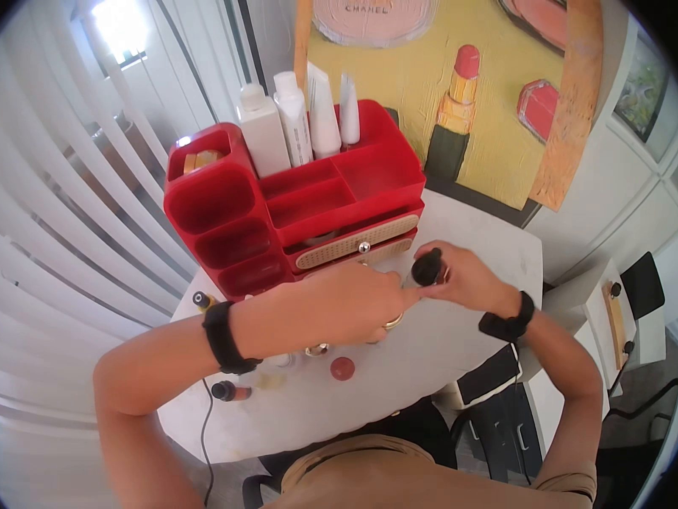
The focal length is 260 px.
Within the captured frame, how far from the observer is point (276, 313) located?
0.628ft

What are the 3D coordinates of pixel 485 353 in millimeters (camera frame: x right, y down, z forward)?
(278, 181, 406)

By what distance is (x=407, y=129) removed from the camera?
70.2cm

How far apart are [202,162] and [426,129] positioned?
0.641m

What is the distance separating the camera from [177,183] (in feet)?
0.838

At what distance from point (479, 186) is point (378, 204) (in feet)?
1.750

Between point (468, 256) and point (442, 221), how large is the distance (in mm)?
225

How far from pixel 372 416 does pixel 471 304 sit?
24.6 centimetres

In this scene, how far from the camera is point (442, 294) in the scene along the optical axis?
13.38 inches

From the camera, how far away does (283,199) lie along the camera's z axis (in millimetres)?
357

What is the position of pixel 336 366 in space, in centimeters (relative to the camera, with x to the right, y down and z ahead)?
(-0.2, 14.1, 30.6)

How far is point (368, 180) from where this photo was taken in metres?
0.363

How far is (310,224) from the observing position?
13.30 inches

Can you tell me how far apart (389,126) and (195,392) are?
56.4cm

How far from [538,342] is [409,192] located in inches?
11.30

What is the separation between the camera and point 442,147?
69.0cm

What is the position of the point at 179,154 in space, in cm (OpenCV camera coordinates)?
(-21.7, -14.2, 29.1)

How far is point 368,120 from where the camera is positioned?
1.281ft
